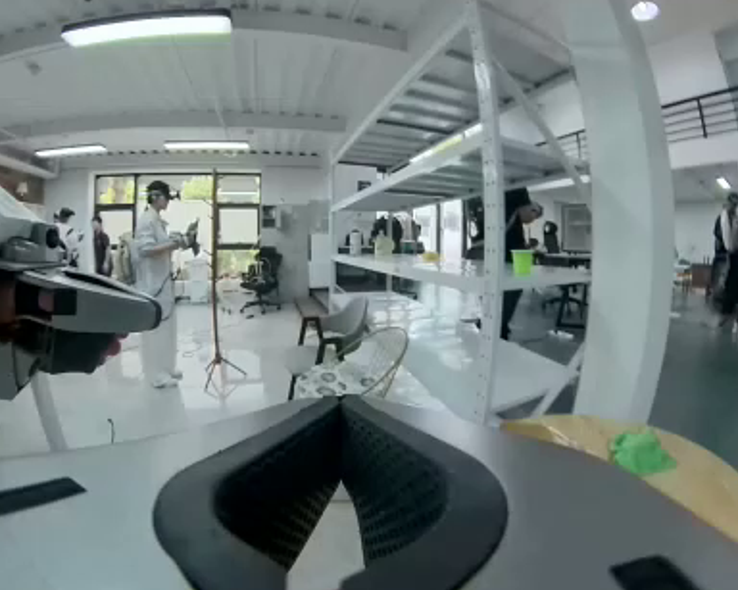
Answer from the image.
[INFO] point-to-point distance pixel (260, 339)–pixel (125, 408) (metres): 1.78
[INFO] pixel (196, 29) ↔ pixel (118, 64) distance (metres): 1.47
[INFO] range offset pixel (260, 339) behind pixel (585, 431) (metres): 2.79
